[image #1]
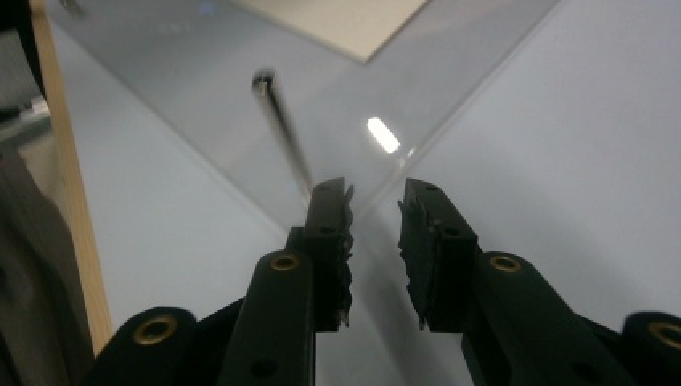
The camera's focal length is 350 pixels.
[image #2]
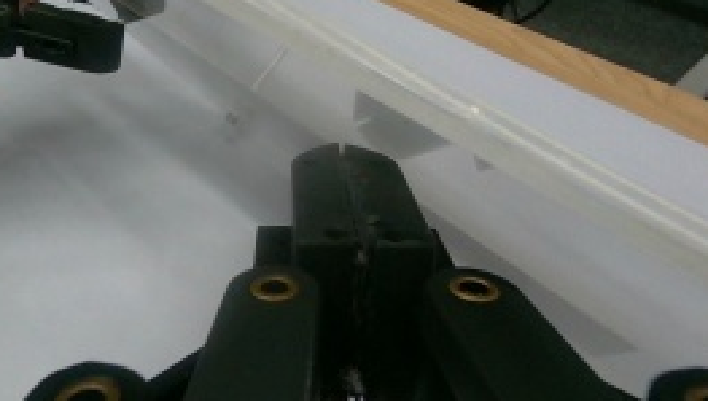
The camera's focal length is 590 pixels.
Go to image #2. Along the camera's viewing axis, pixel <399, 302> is 8 cm out.
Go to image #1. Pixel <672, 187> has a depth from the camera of 13 cm.
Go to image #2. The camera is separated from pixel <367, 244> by 8 cm.
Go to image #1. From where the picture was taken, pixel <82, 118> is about 19 cm away.
